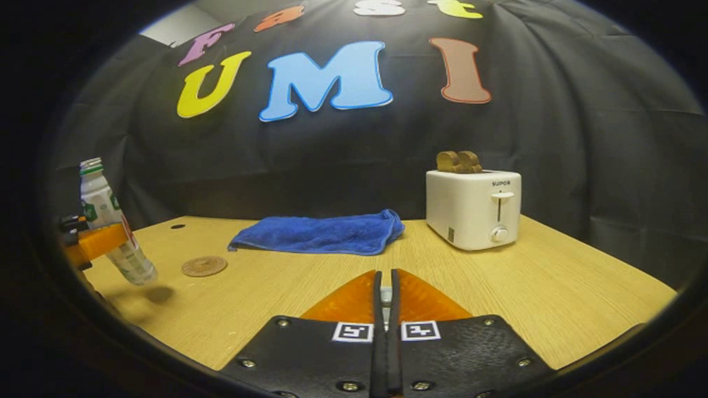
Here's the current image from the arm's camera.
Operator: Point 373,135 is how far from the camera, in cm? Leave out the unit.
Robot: 49.9
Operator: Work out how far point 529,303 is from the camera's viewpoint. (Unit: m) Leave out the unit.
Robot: 0.154
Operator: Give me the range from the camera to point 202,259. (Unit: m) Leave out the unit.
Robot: 0.339
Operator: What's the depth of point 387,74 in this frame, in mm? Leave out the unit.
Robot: 478
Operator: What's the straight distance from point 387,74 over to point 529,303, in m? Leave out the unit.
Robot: 0.588
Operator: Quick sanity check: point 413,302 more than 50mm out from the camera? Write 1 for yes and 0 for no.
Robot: 1
